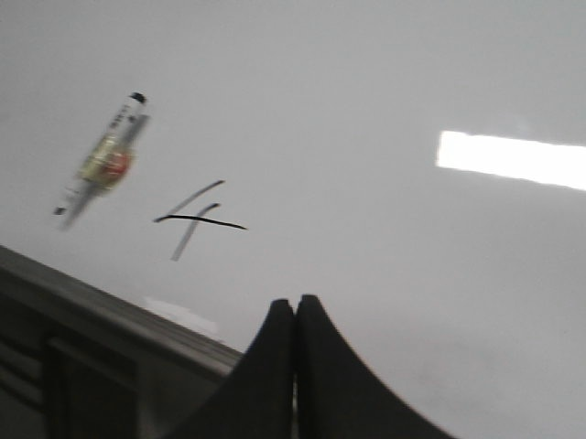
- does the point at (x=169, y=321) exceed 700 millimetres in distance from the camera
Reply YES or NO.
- NO
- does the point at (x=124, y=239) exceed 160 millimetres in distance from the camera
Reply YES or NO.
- YES
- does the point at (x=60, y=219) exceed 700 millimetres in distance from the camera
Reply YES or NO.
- NO
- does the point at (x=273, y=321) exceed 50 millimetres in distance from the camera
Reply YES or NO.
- YES
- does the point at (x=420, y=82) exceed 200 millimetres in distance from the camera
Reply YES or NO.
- YES
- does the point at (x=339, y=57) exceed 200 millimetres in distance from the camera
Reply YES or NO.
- YES
